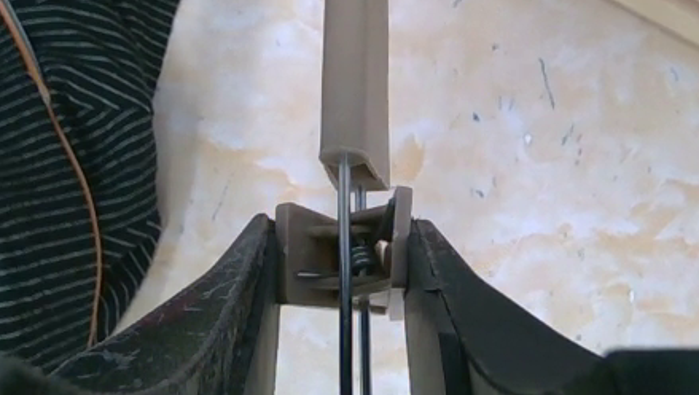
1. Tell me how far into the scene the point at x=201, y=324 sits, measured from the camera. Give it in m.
Looks like 0.090 m.
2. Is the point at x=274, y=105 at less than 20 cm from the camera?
no
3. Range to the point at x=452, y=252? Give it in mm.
It's roughly 122 mm from the lens.
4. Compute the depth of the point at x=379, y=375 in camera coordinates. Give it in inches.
11.6 in from the camera.
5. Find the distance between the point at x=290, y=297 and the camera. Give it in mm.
The camera is 137 mm from the point at x=290, y=297.
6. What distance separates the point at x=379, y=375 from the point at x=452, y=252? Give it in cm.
That's roughly 18.4 cm.
